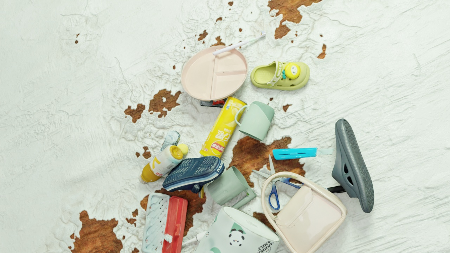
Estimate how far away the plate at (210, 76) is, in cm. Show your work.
Opposite edges: (181, 73), (247, 73)
Actual span across the view ≈ 21.8 cm
Apparent span = 247 - 181 = 66 px
Focal length ≈ 320 px
Distance = focal length * actual span / apparent span = 320 * 21.8 / 66 = 105.7 cm
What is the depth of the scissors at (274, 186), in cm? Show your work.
Opposite edges: (268, 155), (299, 188)
Actual span across the view ≈ 14.0 cm
Apparent span = sqrt((299 - 268)^2 + (188 - 155)^2) = 45 px
Distance = focal length * actual span / apparent span = 320 * 14.0 / 45 = 99.6 cm
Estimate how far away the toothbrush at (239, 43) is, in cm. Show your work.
Opposite edges: (213, 55), (265, 33)
Actual span across the view ≈ 19.0 cm
Apparent span = sqrt((265 - 213)^2 + (55 - 33)^2) = 56 px
Distance = focal length * actual span / apparent span = 320 * 19.0 / 56 = 108.6 cm
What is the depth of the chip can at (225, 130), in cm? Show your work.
Opposite edges: (238, 99), (208, 156)
Actual span across the view ≈ 20.8 cm
Apparent span = sqrt((238 - 208)^2 + (156 - 99)^2) = 64 px
Distance = focal length * actual span / apparent span = 320 * 20.8 / 64 = 104.0 cm
